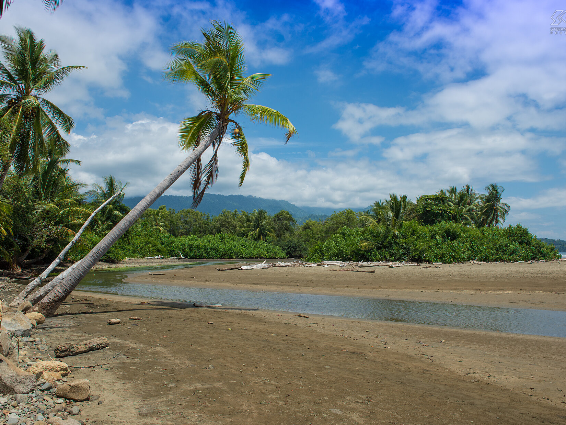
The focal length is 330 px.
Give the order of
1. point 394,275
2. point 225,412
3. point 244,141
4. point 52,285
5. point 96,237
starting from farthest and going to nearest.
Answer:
point 96,237 → point 394,275 → point 244,141 → point 52,285 → point 225,412

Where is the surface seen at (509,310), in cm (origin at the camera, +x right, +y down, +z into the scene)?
(778, 338, 1114)

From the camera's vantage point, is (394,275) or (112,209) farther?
(112,209)

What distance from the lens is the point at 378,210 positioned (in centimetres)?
2801

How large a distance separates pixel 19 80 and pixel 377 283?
21026mm

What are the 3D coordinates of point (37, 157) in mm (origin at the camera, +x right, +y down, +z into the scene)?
(-12498, -2779, 17122)

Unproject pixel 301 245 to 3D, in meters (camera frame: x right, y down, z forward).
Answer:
(3.19, 5.66, 55.81)

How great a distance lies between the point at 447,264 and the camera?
77.5 feet

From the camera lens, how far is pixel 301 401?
156 inches

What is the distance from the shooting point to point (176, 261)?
4382cm

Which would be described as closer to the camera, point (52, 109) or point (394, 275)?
point (52, 109)

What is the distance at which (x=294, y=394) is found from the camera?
416cm

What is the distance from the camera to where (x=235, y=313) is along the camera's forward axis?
10.2m

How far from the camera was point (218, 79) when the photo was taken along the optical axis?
37.4ft

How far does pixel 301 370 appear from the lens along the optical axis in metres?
5.05

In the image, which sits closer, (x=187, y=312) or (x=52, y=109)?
(x=187, y=312)

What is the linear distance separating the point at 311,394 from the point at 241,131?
32.0 ft

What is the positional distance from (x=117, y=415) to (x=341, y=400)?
2504 mm

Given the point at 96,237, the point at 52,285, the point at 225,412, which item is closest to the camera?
the point at 225,412

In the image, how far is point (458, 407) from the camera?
13.3 ft

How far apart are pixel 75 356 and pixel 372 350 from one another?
5.12m

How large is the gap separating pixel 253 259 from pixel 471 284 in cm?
3524

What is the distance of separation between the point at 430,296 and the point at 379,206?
80.6 ft
